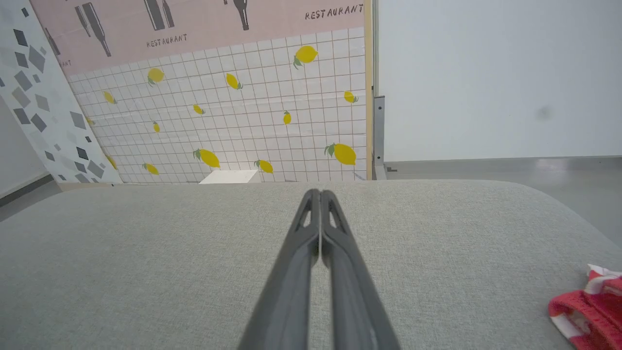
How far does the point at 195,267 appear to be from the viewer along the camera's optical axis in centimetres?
27.6

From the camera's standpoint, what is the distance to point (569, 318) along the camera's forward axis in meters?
0.188

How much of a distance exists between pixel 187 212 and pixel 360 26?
62.6 cm

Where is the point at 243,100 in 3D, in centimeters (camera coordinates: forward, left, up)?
(81.8, 22.7, 25.1)

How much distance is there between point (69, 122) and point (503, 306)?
4.963 ft

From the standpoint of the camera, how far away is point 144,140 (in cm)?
99.0

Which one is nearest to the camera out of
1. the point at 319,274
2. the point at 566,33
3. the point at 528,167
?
the point at 319,274

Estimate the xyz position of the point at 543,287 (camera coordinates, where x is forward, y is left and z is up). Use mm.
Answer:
(215, -217, -106)

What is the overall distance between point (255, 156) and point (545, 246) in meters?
0.826

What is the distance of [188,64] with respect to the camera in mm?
796

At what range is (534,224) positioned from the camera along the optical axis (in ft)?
0.942

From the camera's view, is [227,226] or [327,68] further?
[327,68]

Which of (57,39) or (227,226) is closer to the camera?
(227,226)

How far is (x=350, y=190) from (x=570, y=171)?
1.034 meters

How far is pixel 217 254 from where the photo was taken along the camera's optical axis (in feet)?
0.954

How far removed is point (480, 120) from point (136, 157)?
1.395m

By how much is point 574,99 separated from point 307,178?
3.088 ft

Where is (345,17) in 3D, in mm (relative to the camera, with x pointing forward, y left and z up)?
(643, -95, 424)

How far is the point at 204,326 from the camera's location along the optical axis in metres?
0.213

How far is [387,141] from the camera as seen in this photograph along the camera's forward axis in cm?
95.9

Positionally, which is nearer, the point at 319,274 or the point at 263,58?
the point at 319,274

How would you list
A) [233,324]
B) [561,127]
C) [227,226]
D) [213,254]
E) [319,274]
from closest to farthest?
[233,324] < [319,274] < [213,254] < [227,226] < [561,127]

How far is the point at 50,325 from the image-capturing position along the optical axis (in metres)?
0.228
